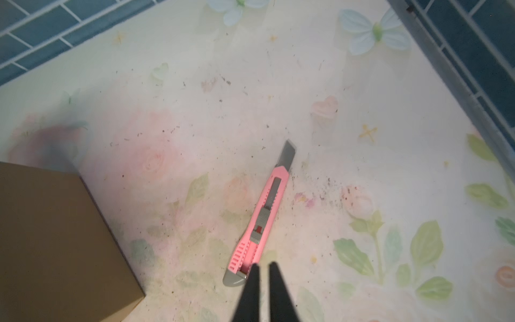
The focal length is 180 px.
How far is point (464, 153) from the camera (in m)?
0.227
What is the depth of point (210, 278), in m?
0.246
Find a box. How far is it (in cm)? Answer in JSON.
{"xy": [67, 276], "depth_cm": 19.2}
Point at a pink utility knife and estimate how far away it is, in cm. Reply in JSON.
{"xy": [247, 253], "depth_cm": 23.8}
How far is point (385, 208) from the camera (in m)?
0.229
